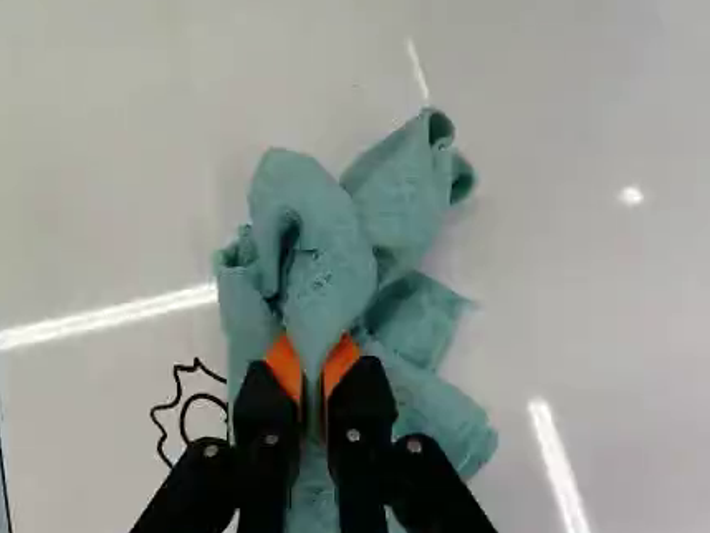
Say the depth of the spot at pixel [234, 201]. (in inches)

9.4 inches

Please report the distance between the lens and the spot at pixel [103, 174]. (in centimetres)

23.7 centimetres

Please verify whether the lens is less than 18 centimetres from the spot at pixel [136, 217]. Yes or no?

No

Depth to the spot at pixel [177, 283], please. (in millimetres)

227 millimetres

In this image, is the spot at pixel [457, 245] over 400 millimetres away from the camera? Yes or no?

No

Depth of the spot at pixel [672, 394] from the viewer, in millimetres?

234 millimetres

